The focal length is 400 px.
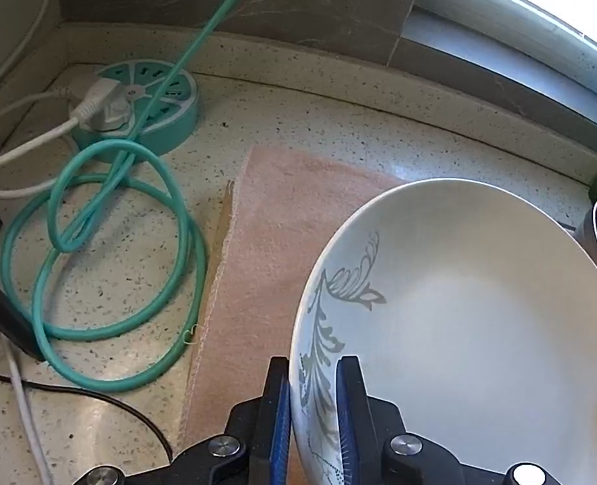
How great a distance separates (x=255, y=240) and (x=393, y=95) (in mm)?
250

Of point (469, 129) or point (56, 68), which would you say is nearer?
point (56, 68)

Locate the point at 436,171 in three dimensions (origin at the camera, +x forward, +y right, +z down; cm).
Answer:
(37.0, 13.4, -7.1)

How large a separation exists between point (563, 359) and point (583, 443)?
45mm

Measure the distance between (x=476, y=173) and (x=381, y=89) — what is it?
0.431ft

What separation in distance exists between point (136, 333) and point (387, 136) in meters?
0.293

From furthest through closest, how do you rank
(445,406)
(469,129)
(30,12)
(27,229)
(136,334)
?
(469,129) > (30,12) > (27,229) > (136,334) > (445,406)

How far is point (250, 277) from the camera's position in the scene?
21.8cm

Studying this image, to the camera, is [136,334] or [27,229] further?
[27,229]

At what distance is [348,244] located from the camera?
0.141 metres

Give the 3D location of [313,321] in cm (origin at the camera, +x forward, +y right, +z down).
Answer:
(12.4, 0.5, 2.5)

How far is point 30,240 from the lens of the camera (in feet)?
0.798

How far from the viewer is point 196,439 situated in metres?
0.165

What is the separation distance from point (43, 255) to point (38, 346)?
7.3 cm

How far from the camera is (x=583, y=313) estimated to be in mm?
164

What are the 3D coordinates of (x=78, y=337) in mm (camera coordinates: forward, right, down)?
(212, -134, 56)

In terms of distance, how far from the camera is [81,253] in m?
0.248

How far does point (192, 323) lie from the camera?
0.232m

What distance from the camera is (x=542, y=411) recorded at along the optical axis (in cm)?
14.9

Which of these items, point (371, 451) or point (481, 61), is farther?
point (481, 61)

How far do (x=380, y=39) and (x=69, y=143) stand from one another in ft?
0.980

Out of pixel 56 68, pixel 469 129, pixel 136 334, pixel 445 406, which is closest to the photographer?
pixel 445 406

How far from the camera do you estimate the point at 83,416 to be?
0.191m
